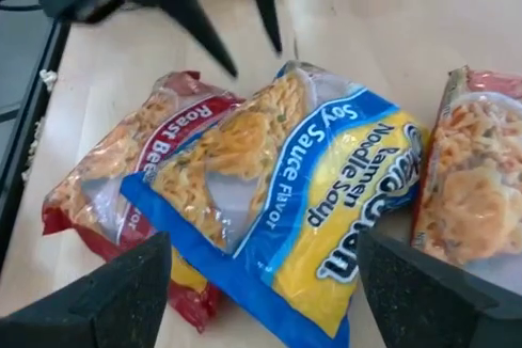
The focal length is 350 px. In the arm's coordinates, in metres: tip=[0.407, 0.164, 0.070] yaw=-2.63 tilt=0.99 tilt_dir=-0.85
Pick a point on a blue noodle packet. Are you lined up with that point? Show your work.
Blue noodle packet: pixel (311, 215)
Spot straight below the gripper: (284, 285)
Offset right in the picture ≈ 0.013 m
Offset up in the picture ≈ 0.028 m
Picture right, in the arm's axes = (cos(yaw), sin(yaw)) = (cos(-2.63), sin(-2.63)) = (-0.872, -0.490)
Picture up, in the arm's axes = (-sin(yaw), cos(yaw)) = (0.490, -0.872)
Move = offset right * picture right + offset up * picture up = 0.013 * (-0.872, -0.490) + 0.028 * (0.490, -0.872) = (0.002, -0.031) m
Target = tip + move = (0.407, 0.164) + (0.002, -0.031) = (0.409, 0.133) m
Length of the move = sqrt(0.002^2 + (-0.031)^2) = 0.031 m
Lined up (within 0.02 m)? 0.031 >= 0.02, so no
